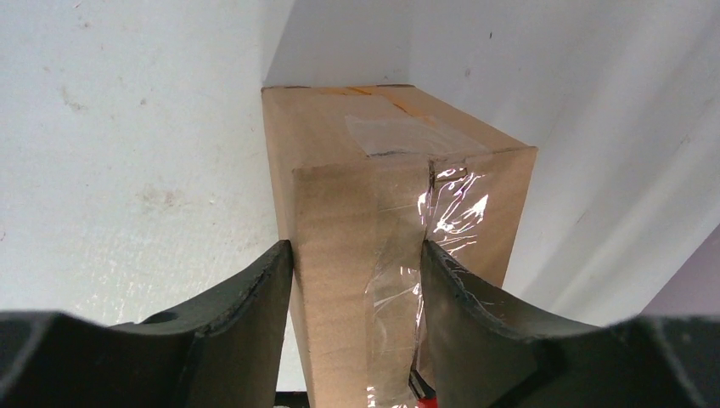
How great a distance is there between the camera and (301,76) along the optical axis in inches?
8.46

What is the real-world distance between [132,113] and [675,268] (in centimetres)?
72.5

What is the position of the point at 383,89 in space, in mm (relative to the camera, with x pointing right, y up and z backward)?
(13, 72, -229)

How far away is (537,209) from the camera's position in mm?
359

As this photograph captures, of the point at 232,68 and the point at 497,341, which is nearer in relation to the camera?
the point at 497,341

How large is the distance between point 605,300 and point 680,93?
0.969 ft

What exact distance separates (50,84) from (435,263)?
196 millimetres

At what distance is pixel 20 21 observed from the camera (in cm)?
15.9

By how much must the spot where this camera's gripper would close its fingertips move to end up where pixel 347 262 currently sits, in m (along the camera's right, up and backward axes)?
(-0.003, -0.003, 0.017)

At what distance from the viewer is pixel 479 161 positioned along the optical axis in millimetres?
132

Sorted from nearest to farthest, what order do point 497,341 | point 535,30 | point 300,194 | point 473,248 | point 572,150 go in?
point 497,341 < point 300,194 < point 473,248 < point 535,30 < point 572,150

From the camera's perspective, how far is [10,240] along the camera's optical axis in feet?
0.647

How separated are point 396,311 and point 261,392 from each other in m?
0.071

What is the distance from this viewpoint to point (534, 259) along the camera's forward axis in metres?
0.400

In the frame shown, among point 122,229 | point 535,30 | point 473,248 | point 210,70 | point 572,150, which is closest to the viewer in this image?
point 473,248

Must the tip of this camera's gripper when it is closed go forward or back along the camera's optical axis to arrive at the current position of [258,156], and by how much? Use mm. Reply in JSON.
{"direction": "forward", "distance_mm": 79}

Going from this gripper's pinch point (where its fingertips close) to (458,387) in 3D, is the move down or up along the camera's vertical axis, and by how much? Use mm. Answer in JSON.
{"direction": "down", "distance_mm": 26}

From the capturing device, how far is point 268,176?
237 millimetres

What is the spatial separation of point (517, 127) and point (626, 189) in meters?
0.203

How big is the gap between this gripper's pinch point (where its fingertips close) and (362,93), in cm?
10.6

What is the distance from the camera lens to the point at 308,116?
6.48 inches

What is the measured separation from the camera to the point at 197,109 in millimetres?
202

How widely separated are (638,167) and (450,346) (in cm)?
41.3

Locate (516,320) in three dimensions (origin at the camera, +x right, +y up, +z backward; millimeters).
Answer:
(30, -22, -70)

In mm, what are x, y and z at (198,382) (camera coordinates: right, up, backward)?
(-27, -30, -61)

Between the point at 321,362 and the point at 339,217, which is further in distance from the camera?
the point at 321,362

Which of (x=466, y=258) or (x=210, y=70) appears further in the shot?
(x=210, y=70)
